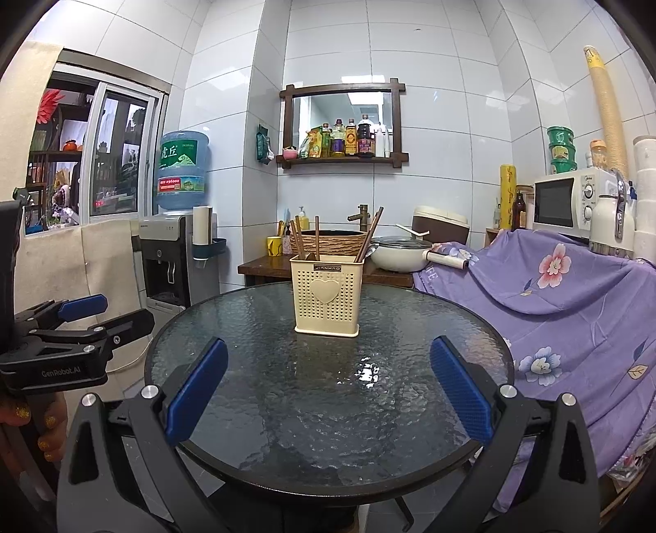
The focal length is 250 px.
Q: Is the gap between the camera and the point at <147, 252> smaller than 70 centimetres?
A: no
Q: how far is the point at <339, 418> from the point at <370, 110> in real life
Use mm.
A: About 1536 millimetres, straight-line.
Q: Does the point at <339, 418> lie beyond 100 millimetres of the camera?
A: yes
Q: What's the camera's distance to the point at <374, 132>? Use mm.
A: It's roughly 1241 millimetres from the lens.
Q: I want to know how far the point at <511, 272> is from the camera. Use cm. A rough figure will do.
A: The point at <511, 272> sits about 80 centimetres away.
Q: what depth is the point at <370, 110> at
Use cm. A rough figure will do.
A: Roughly 130 centimetres.
